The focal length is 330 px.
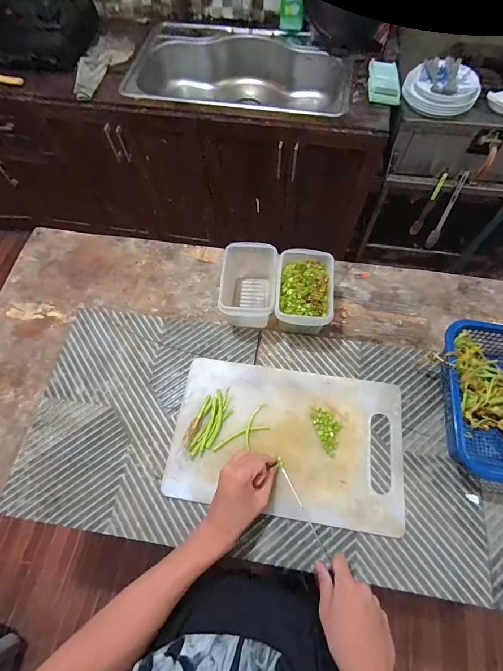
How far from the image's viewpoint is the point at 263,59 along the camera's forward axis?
4.677 ft

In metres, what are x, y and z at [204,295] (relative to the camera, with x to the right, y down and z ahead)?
(-0.105, -0.090, 0.729)

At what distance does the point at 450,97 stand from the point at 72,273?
4.085 ft

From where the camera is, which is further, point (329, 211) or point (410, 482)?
point (329, 211)

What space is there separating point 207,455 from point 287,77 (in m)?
1.628

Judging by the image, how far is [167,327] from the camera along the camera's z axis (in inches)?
27.08

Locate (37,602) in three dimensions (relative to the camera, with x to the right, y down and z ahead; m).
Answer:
(-0.808, 1.004, 1.232)

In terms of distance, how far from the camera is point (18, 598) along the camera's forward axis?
48.97 inches

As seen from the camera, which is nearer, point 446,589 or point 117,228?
point 446,589

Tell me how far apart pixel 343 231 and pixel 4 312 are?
1.264m

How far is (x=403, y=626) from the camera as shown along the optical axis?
1241 millimetres

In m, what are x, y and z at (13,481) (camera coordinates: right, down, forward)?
(-0.413, 0.253, 0.567)

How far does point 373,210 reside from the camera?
1.505m

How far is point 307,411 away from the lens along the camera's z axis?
59.6 centimetres

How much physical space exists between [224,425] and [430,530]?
1.221 ft

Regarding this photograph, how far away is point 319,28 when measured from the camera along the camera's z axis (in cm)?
127.9

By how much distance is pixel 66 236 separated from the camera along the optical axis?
0.797 meters

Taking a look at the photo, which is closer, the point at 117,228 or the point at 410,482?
the point at 410,482

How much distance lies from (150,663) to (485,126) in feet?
4.876

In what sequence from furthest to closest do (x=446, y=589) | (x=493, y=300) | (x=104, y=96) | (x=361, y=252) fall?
(x=361, y=252) → (x=104, y=96) → (x=493, y=300) → (x=446, y=589)

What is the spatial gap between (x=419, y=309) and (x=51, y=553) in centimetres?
159.0

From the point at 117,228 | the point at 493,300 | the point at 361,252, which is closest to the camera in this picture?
the point at 493,300

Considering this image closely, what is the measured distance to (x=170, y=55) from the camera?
138.2 cm
